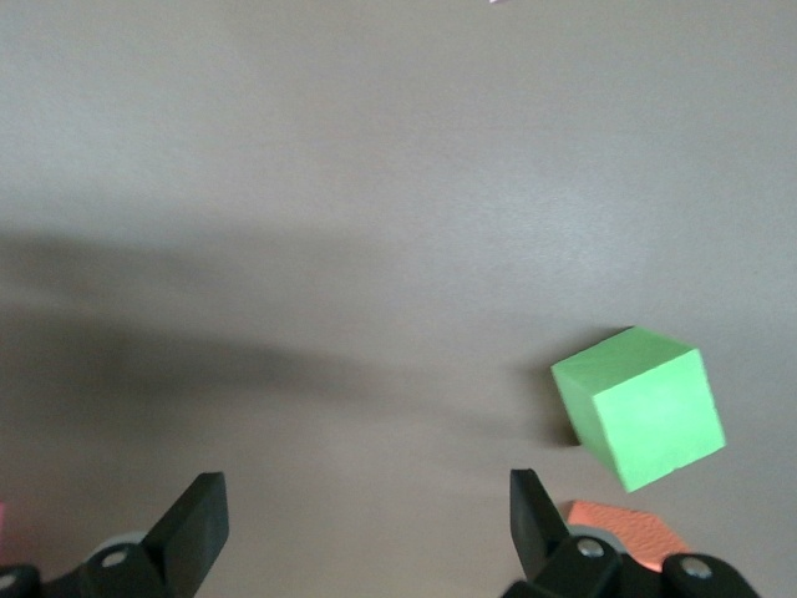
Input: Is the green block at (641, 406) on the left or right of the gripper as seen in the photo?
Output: Right
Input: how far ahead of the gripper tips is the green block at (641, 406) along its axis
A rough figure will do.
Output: 0.08 meters
